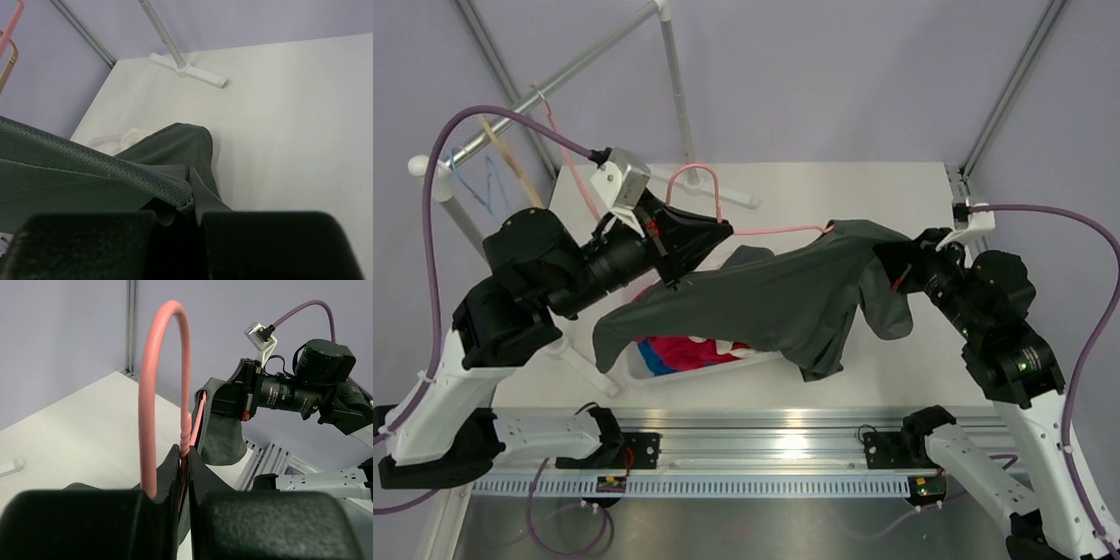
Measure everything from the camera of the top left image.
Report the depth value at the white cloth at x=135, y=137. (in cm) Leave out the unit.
52.3

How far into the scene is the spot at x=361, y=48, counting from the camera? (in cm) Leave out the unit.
54.3

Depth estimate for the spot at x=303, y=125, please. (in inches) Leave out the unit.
20.1

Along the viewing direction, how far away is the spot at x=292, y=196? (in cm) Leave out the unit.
44.8

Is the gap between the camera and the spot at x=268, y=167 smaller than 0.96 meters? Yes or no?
yes

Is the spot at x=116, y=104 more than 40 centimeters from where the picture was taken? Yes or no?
yes

